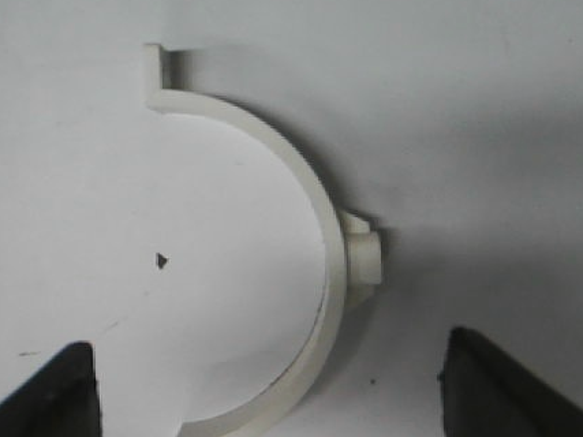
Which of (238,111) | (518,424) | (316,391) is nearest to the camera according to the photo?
(518,424)

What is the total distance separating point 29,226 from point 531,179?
176 mm

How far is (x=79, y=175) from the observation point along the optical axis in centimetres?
23.6

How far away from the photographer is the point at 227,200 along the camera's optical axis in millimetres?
236

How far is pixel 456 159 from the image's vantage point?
0.771ft

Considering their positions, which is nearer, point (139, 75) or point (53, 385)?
point (53, 385)

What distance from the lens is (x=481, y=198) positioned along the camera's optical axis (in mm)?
236

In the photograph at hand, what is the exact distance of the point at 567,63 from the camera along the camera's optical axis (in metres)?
0.234

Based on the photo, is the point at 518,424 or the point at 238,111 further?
the point at 238,111

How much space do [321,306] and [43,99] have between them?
122 millimetres

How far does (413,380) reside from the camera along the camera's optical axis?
9.40 inches

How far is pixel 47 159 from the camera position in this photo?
0.773ft

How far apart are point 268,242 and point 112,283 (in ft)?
0.188

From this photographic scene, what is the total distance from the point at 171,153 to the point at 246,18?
54 millimetres

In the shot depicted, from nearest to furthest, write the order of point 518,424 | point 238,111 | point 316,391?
point 518,424 < point 238,111 < point 316,391

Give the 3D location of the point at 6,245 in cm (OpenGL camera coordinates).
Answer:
(-10.2, -0.9, -23.7)

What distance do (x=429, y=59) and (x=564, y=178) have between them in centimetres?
6.2

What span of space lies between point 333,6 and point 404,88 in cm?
3.8

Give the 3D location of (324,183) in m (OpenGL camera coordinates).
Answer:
(0.011, 0.012, -0.235)

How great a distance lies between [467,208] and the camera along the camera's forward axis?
9.29 inches

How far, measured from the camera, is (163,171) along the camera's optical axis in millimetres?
235

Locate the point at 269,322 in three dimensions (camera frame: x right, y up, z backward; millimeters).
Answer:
(-8, -37, -238)

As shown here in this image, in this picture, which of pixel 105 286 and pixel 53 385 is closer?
pixel 53 385
